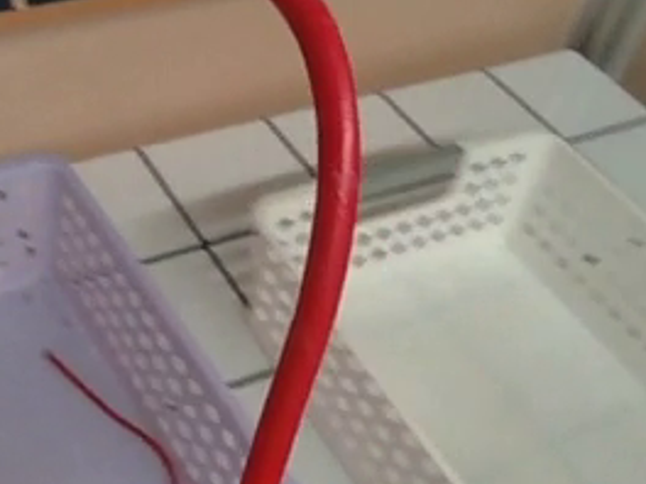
Looking at this photo, what's the depth of the spot at [194, 42]?
approx. 0.624m

Camera-to-spot at [160, 248] range?
approx. 0.574m

What's the depth of the spot at [40, 348] in this frame?
approx. 0.498m

Is it more than 0.48m from the camera to the spot at [542, 216]? (Y/N)
Y

depth from camera for the spot at [495, 277]
approx. 0.612m

